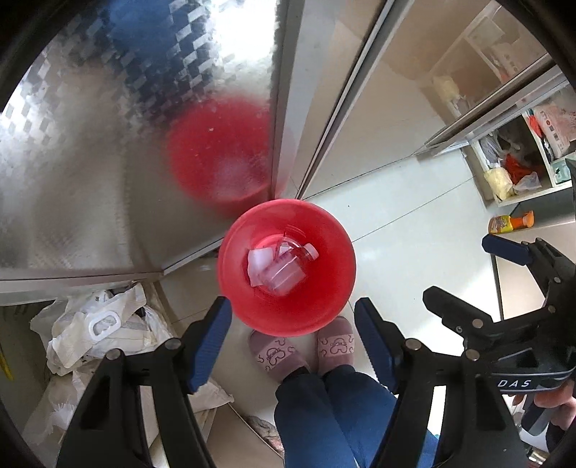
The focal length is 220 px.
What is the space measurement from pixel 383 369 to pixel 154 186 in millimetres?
188

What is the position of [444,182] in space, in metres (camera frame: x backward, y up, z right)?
(-0.635, 0.212, 0.551)

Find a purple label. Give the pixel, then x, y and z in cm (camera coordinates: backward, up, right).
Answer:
[284,275], at (-47.6, -7.5, -1.4)

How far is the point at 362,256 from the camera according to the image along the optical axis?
574mm

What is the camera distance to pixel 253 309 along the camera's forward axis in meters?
0.373

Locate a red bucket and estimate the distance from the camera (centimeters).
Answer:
(324, 306), 36.4 centimeters

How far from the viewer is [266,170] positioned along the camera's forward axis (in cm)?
23.7

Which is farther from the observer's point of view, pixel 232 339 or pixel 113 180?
pixel 232 339

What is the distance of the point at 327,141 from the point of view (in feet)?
0.754

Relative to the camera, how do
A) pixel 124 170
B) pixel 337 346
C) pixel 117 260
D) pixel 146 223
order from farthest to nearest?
pixel 337 346
pixel 117 260
pixel 146 223
pixel 124 170

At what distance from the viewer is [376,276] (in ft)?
1.884

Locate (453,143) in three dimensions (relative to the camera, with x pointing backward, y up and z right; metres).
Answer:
(-0.515, 0.316, 0.523)

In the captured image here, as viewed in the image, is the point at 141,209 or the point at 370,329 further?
the point at 141,209

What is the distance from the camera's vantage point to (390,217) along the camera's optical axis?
593 millimetres

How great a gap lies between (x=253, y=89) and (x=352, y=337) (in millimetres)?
576

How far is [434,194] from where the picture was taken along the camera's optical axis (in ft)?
2.041

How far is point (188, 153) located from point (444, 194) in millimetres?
792

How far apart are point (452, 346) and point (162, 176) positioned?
0.930m

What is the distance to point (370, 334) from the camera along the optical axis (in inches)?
3.55
